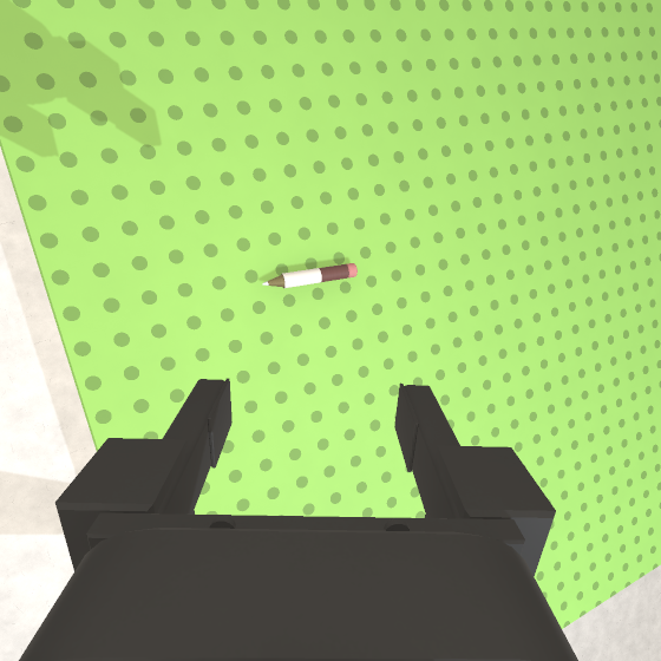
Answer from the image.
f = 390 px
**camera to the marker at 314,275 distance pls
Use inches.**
Estimated at 14.1 inches.

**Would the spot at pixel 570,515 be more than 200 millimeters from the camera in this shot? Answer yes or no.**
yes

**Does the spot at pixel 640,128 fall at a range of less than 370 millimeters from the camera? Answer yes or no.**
no

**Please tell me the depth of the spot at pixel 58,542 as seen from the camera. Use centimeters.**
93.6 centimeters or so.

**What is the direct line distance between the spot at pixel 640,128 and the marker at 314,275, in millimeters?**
494 millimeters

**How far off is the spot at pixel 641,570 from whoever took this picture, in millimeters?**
The spot at pixel 641,570 sits about 550 millimeters away.

